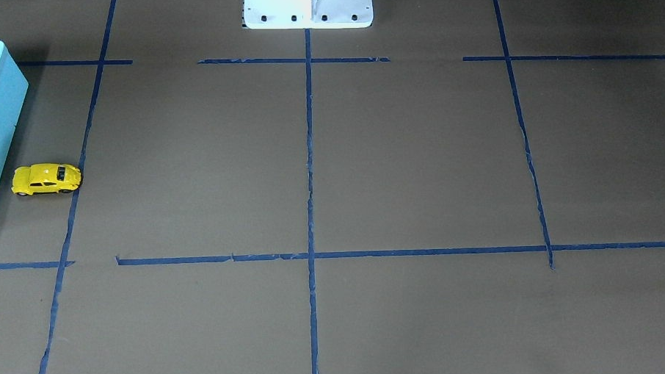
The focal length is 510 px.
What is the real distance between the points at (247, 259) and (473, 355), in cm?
38.7
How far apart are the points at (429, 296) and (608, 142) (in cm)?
46.5
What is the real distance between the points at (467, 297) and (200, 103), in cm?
59.0
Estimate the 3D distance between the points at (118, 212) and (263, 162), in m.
0.26
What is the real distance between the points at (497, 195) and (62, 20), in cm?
91.0
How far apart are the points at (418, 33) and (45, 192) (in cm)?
75.2
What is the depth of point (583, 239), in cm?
87.0
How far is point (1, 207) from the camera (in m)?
0.84
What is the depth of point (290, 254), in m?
0.83
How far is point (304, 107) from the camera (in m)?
0.95
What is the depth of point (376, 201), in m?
0.88
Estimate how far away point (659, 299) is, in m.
0.83
